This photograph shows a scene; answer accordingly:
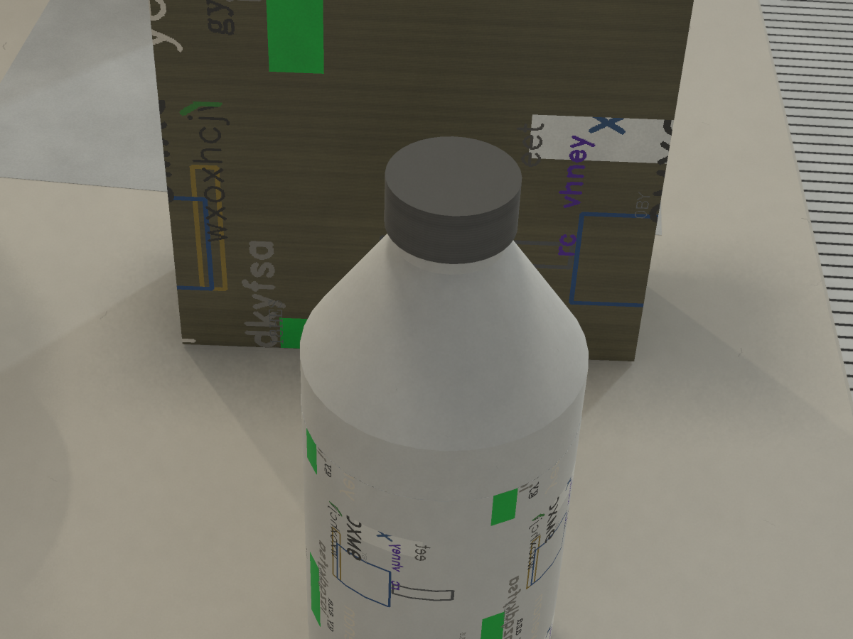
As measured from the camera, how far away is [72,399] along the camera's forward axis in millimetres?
512

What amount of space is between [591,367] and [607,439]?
35 millimetres

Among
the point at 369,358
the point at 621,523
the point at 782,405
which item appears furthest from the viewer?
the point at 782,405

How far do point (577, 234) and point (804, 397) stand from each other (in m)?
0.102

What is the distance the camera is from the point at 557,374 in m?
0.348

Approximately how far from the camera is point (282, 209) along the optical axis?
1.620 feet

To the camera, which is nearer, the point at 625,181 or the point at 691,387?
the point at 625,181

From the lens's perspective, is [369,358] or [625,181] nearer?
[369,358]

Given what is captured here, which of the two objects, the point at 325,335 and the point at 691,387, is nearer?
the point at 325,335

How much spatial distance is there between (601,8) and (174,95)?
0.133 metres

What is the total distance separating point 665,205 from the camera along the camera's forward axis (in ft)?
1.990

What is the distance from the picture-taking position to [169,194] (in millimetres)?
491

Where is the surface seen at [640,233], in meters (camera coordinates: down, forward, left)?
(-0.028, 0.497, -0.070)

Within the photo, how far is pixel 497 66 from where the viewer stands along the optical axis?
1.499ft

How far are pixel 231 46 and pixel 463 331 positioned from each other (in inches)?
6.36

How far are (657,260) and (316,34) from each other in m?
0.187

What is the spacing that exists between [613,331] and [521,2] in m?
0.133

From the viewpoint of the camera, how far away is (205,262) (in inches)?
20.04

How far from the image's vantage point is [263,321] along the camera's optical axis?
526mm

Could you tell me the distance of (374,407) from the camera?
340 mm

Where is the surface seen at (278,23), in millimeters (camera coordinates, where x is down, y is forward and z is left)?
(-88, 449, 44)

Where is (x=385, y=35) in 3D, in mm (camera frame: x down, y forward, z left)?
(-85, 451, 12)

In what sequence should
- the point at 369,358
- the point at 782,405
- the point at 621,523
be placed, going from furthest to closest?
the point at 782,405 → the point at 621,523 → the point at 369,358
